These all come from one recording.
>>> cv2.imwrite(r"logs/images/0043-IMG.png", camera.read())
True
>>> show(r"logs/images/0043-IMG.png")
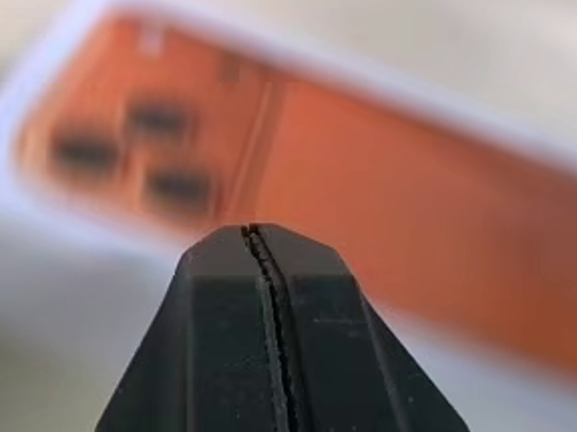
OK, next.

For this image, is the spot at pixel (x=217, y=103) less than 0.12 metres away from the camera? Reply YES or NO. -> NO
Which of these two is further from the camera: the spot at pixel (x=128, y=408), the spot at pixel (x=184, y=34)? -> the spot at pixel (x=184, y=34)
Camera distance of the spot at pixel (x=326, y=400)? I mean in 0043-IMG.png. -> 0.064 metres
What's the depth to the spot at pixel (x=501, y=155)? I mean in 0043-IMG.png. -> 0.184 metres
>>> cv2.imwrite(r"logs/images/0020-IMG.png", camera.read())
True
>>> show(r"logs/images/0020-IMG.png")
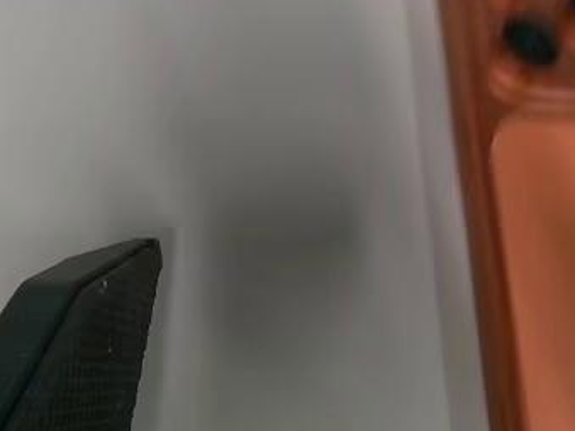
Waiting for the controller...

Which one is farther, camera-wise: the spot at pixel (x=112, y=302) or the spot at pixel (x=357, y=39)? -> the spot at pixel (x=357, y=39)
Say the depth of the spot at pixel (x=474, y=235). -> 0.124 metres
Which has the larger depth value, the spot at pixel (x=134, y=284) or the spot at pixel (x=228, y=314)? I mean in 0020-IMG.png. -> the spot at pixel (x=228, y=314)
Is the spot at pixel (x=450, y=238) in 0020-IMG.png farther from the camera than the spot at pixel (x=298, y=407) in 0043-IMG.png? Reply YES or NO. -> YES
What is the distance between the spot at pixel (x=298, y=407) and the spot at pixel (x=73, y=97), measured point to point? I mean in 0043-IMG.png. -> 0.101 metres
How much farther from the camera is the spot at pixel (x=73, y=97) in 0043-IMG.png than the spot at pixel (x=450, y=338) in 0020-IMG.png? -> 0.023 metres
